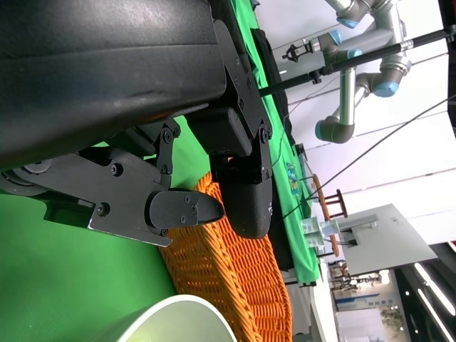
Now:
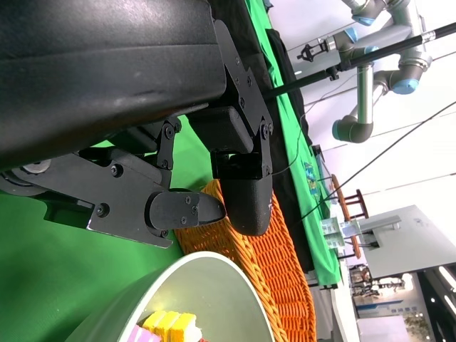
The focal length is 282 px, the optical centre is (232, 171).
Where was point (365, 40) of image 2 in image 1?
[348, 43]
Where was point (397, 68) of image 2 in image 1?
[379, 71]
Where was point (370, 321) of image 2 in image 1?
[349, 314]
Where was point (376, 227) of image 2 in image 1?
[355, 226]
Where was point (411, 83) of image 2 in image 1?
[391, 87]
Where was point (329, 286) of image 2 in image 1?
[308, 284]
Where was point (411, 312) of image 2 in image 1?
[387, 305]
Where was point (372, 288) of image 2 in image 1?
[351, 282]
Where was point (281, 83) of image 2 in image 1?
[266, 84]
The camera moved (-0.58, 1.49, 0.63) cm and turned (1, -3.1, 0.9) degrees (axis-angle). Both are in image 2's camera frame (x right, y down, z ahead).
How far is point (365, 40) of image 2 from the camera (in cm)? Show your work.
Same point in image 1: (348, 43)
Lens distortion: small
Corrected for the turn = (348, 43) rotated by (-1, 3.1, -0.9) degrees = (363, 44)
Shift in y = 44 - 40 = 4 px, too small to triangulate
Estimated depth: about 136.2 cm
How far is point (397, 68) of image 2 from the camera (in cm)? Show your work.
Same point in image 1: (379, 71)
Lens distortion: small
Corrected for the turn = (379, 71) rotated by (-1, 3.1, -0.9) degrees = (396, 71)
Shift in y = 71 - 68 = 3 px, too small to triangulate
Estimated depth: about 147.2 cm
